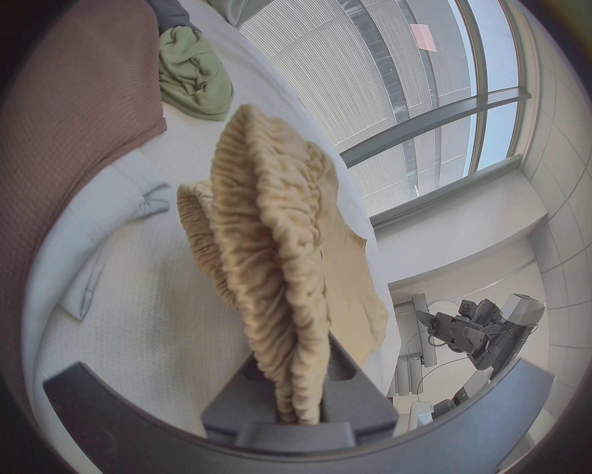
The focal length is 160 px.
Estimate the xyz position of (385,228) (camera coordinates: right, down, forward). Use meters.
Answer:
(1.179, -0.113, 1.940)

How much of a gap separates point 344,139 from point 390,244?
54.34 inches

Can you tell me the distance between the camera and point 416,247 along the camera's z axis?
1.66 m

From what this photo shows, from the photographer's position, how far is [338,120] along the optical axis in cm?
107.0

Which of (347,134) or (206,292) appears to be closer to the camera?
(206,292)

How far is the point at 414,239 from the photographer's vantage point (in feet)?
5.56

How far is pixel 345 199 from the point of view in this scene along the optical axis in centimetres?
57.5

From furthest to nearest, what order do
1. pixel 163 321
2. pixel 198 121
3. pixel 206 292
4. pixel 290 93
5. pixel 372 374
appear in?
1. pixel 290 93
2. pixel 372 374
3. pixel 198 121
4. pixel 206 292
5. pixel 163 321

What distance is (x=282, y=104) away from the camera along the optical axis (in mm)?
355

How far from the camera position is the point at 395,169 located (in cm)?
141.6

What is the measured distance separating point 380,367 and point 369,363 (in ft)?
0.47

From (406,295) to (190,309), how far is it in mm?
2750

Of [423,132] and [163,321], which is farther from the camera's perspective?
[423,132]

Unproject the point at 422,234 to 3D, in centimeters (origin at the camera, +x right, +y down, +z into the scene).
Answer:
(154.9, -3.7, 164.3)

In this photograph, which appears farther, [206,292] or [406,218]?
[406,218]

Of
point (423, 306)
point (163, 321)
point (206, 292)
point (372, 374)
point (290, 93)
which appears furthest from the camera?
point (423, 306)

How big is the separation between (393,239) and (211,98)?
86.44 inches

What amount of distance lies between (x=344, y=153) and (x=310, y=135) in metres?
1.03

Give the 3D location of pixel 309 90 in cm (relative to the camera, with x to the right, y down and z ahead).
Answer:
(9.3, -100.4, 84.9)

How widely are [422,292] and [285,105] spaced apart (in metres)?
2.74

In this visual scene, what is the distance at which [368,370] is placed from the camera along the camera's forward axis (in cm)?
24.3

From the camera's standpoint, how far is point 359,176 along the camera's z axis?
4.918ft

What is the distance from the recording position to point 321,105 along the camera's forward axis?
957 mm
